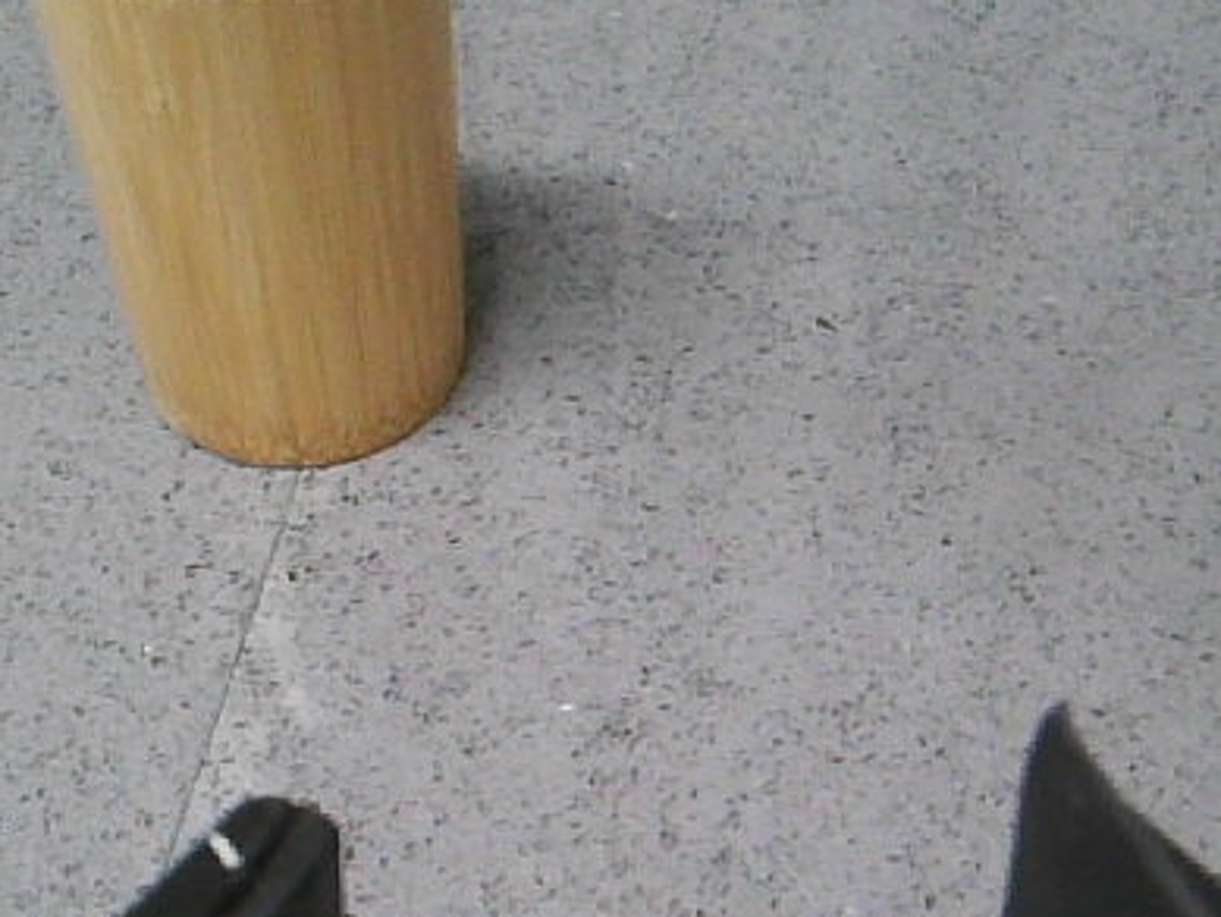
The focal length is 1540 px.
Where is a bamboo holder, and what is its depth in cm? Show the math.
Pixel: (258, 102)
Edge pixels: (84, 165), (450, 55)
Apparent span = sqrt((450 - 84)^2 + (165 - 55)^2) = 382 px
Physical span ≈ 7.7 cm
Distance = focal length * physical span / apparent span = 1540 * 7.7 / 382 = 31.0 cm
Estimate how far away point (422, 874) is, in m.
0.306
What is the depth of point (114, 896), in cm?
30.1
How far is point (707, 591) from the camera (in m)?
0.352
